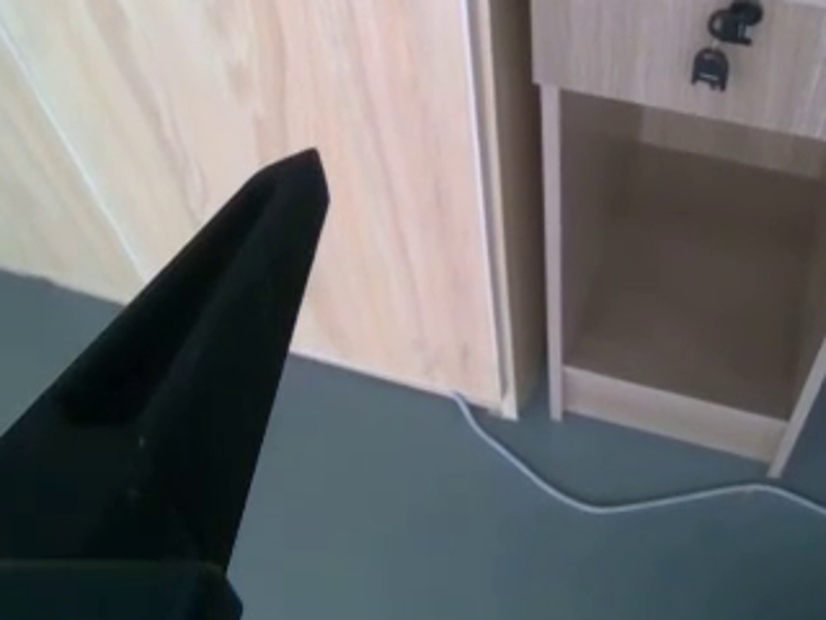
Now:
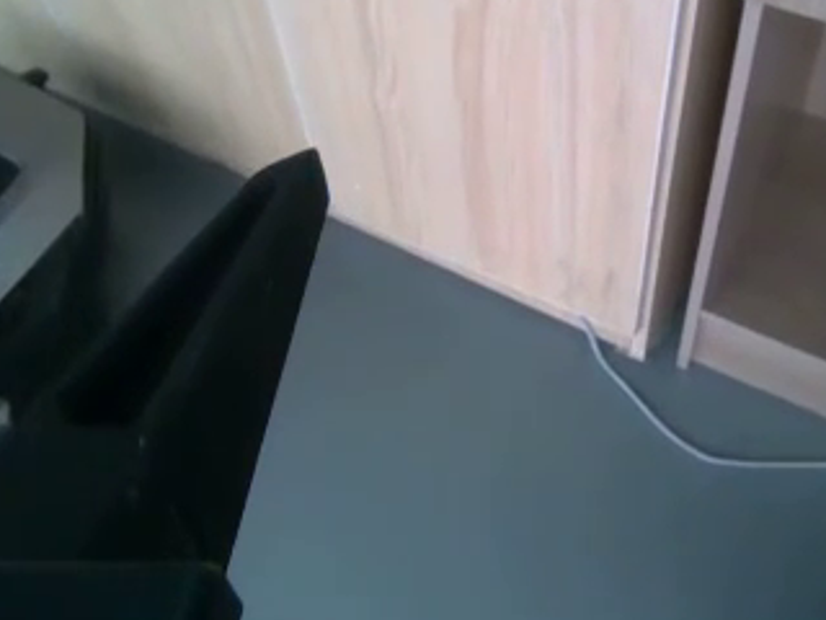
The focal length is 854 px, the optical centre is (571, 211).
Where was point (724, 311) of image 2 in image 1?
[585, 363]
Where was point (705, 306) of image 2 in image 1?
[566, 361]
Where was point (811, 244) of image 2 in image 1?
[664, 278]
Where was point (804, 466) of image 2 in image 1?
[685, 499]
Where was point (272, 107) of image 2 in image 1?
[86, 224]
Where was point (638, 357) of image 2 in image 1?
[512, 418]
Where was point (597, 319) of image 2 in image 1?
[463, 389]
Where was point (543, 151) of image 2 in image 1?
[372, 242]
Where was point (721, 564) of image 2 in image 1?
[615, 615]
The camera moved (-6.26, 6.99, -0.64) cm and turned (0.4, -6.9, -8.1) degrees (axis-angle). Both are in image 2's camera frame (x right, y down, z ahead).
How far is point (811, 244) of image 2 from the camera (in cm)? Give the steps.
Match in image 1: (664, 278)
Lens distortion: small
Without the rotation = (664, 278) rotated by (-0.4, 6.9, 8.1) degrees = (759, 305)
Shift in y = 305 - 244 = 61 px
Pixels from centre = 305 - 211 = 94 px
Depth = (focal length · move down - pixels from centre · move ahead) / shift = (854 · 6.99 - 94 · (-0.64)) / 61 = (5969.46 - (-60.16)) / 61 = 6029.62 / 61 = 98.8 cm
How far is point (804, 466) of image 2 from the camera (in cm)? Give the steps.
Match in image 1: (685, 499)
Lens distortion: small
Without the rotation = (685, 499) rotated by (-0.4, 6.9, 8.1) degrees = (748, 533)
Shift in y = 533 - 466 = 67 px
Pixels from centre = 533 - 211 = 322 px
Depth = (focal length · move down - pixels from centre · move ahead) / shift = (854 · 6.99 - 322 · (-0.64)) / 67 = (5969.46 - (-206.08)) / 67 = 6175.54 / 67 = 92.2 cm
